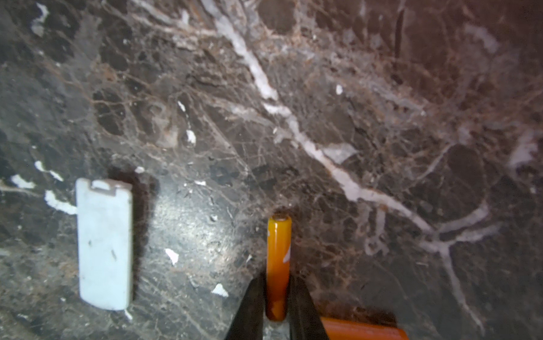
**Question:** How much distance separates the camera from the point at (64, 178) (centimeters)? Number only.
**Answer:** 9.9

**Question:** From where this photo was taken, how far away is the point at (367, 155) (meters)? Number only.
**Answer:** 0.087

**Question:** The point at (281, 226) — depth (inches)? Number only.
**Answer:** 3.3

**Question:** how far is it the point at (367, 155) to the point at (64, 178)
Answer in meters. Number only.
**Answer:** 0.142

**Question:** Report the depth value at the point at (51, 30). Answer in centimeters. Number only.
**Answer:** 9.1

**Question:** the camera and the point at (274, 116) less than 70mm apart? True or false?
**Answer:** False

